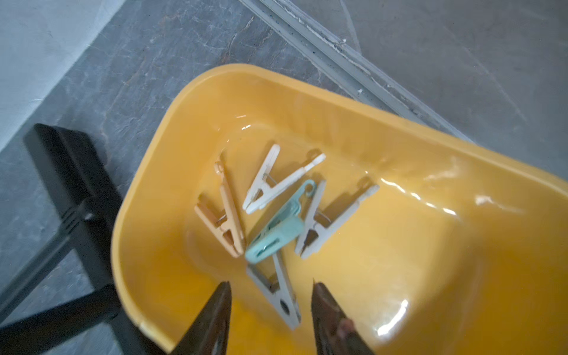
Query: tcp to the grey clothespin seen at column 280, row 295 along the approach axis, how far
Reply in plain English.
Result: For the fingertips to be even with the grey clothespin seen at column 280, row 295, the arm must advance 3.8 cm.
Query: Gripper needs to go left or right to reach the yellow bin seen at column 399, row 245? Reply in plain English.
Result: From the hand's current position, the yellow bin seen at column 399, row 245 is to the right.
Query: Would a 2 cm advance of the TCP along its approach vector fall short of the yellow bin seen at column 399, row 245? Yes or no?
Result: Yes.
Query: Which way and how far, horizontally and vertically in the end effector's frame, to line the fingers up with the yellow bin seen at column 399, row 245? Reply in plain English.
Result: To line the gripper up with the yellow bin seen at column 399, row 245 in its own frame, it should move 9.5 cm right and 2.3 cm down.
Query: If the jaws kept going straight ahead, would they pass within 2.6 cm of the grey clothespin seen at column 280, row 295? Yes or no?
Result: No.
